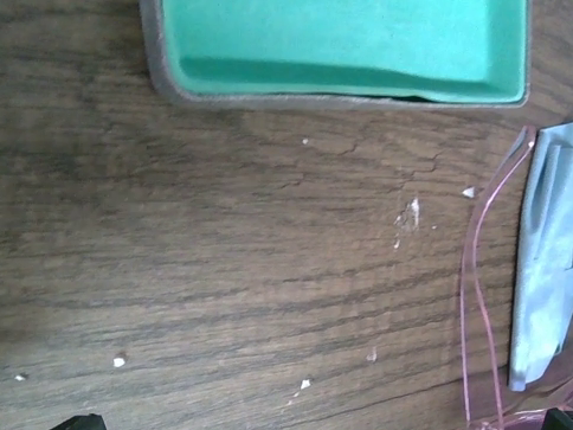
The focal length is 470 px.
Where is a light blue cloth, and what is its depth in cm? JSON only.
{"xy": [555, 250], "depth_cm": 25.9}
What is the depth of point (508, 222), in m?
0.238
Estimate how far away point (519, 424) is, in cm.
24.2
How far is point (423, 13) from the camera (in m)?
0.182
